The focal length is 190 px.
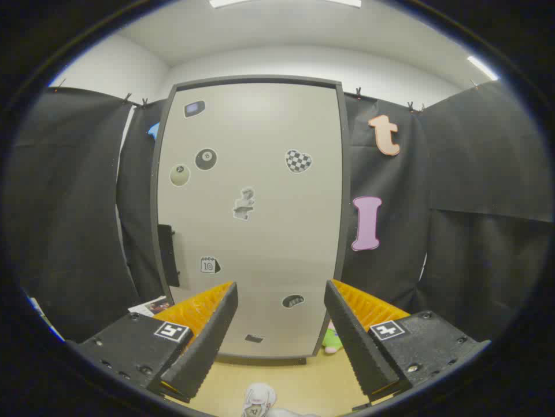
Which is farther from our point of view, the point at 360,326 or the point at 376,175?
the point at 376,175

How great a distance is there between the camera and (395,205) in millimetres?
896

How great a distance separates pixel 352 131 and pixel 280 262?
0.870m

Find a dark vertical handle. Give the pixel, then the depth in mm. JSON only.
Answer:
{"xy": [166, 255], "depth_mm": 325}

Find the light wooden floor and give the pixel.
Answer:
(304, 382)

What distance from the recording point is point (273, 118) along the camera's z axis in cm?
32.6

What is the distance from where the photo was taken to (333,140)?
1.073ft

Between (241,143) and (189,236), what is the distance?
9.00 inches

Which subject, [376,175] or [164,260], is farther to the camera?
[376,175]

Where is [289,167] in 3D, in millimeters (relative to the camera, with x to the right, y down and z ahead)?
(21, -85, 332)

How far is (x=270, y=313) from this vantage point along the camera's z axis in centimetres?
35.6

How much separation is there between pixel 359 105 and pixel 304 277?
1.048m

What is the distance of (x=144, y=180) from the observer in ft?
3.131

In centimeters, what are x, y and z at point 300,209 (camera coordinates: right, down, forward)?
(4.1, 0.2, 33.7)

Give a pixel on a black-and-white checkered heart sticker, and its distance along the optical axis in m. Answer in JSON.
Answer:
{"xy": [299, 160], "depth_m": 0.331}

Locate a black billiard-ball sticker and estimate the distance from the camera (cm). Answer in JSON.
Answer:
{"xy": [206, 158], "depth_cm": 33.1}

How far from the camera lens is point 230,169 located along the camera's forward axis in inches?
13.08

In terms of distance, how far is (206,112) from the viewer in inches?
12.74

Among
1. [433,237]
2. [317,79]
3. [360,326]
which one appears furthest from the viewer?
[433,237]

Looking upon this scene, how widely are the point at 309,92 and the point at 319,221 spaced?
0.303 metres

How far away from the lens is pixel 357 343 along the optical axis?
65mm
